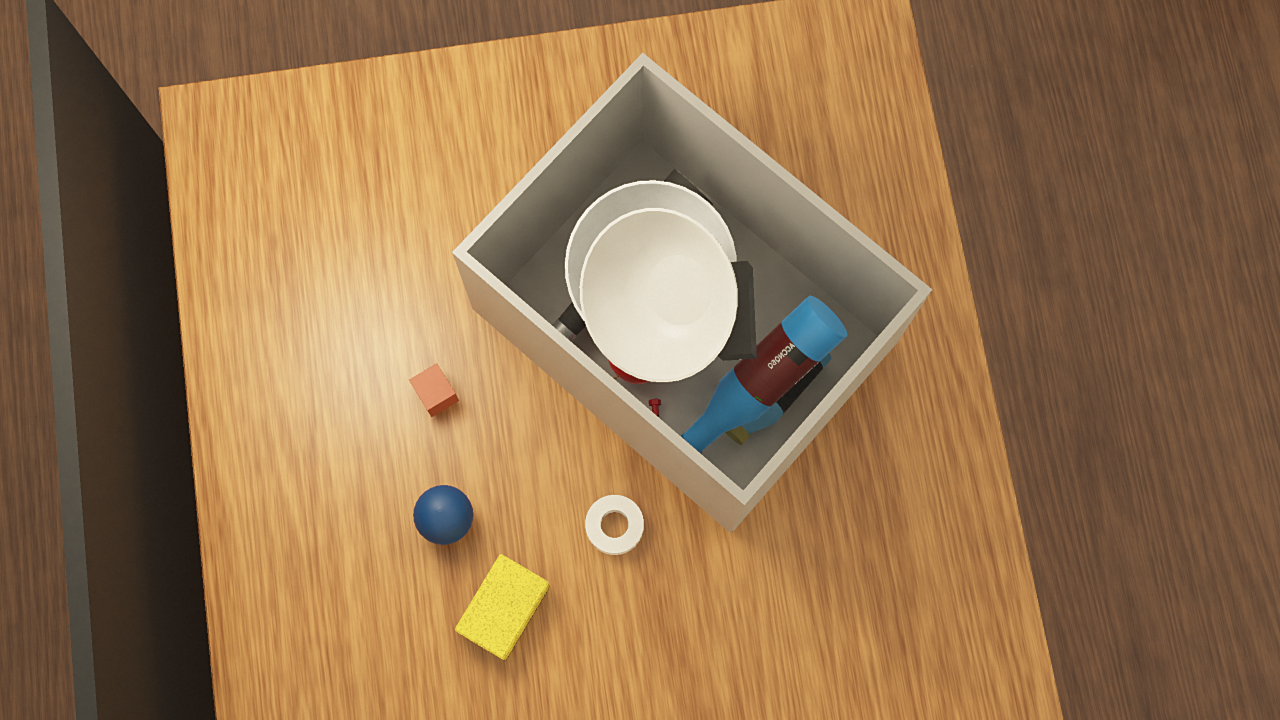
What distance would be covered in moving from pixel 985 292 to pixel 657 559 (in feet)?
3.646

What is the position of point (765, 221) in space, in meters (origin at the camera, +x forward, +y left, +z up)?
(1.818, -0.144, 0.159)

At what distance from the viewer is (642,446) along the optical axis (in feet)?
5.775

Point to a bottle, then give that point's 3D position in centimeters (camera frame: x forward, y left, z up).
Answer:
(769, 371), at (170.9, -14.0, -1.2)

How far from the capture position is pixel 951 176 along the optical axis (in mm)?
2736

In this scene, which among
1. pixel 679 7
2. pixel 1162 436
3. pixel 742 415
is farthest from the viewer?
pixel 679 7

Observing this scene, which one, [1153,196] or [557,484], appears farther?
[1153,196]

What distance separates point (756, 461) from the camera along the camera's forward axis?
181.8cm

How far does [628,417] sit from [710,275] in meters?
0.173

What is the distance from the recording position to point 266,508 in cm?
180.5

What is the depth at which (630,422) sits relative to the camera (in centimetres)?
168.9

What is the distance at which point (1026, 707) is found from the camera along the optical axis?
1.757 m

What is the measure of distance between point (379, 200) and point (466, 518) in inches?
16.13

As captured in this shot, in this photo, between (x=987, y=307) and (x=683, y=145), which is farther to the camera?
(x=987, y=307)

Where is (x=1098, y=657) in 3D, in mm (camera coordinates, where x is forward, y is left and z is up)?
(2544, -736, -478)

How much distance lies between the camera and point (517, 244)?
178.6 centimetres

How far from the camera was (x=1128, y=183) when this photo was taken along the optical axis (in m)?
2.735

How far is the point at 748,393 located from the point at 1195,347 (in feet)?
4.104
